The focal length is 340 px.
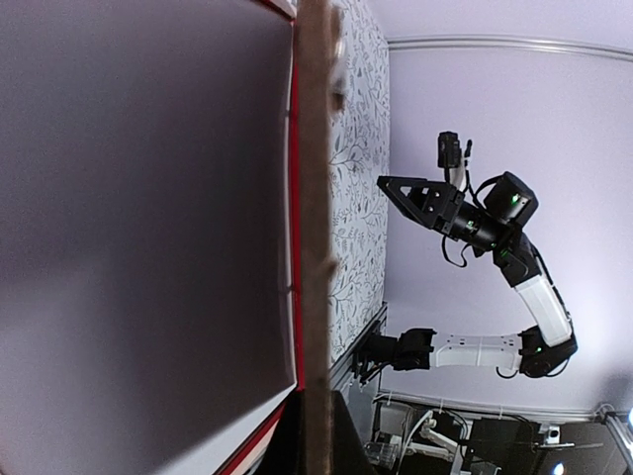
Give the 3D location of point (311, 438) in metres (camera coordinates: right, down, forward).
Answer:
(-0.001, 0.049, 0.070)

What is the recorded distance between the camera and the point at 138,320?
17.9cm

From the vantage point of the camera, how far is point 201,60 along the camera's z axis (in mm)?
212

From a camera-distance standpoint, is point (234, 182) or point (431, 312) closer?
point (234, 182)

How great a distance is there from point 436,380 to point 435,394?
0.048 m

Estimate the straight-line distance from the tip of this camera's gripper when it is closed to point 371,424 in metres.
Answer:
0.992

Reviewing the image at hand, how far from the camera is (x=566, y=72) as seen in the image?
66.2 cm

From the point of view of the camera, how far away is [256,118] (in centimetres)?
28.3

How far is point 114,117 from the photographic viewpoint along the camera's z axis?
0.156m

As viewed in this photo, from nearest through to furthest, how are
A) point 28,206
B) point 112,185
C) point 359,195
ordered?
1. point 28,206
2. point 112,185
3. point 359,195

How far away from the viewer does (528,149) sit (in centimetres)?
73.2

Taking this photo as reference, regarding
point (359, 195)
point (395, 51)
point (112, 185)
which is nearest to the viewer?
point (112, 185)

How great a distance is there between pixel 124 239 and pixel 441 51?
0.930 meters

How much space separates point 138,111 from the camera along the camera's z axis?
171 millimetres

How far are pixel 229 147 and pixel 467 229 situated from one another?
1.185 feet

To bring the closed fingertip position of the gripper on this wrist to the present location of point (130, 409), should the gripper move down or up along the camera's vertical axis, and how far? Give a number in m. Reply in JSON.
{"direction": "down", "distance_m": 0.056}

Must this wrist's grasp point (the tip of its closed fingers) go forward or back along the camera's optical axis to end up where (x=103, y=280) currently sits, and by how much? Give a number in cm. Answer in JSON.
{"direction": "forward", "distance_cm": 6.3}

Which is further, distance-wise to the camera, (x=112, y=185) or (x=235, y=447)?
(x=235, y=447)

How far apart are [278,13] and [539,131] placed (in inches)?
29.84

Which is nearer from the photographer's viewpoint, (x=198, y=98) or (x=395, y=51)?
(x=198, y=98)

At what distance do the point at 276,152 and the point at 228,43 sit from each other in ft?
0.377

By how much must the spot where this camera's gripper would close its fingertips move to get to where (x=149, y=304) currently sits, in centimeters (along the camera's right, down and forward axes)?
(-10.1, -0.8, 9.5)

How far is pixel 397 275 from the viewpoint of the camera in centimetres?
87.8

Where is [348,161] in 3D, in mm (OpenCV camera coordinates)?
(55, -112, 524)

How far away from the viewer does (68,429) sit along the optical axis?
0.123 metres

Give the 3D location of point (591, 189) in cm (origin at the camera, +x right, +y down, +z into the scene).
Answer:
(72.5, -11.3, 66.7)

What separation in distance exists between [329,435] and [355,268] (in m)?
0.539
